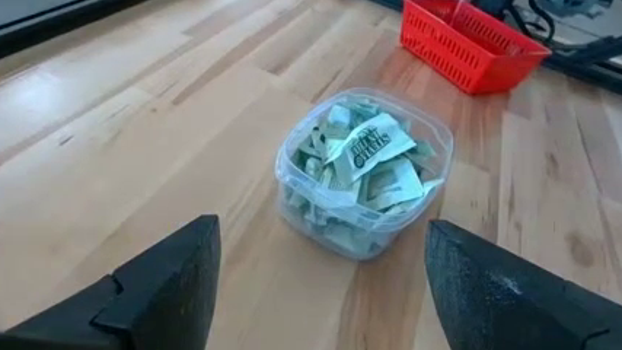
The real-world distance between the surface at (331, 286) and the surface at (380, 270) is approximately 3.7 cm.
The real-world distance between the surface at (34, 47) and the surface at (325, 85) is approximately 26.7 cm.
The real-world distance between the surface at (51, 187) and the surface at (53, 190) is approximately 0.2 cm.
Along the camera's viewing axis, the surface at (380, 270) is 30.0 cm out.
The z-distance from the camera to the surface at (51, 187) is 28.3 cm.
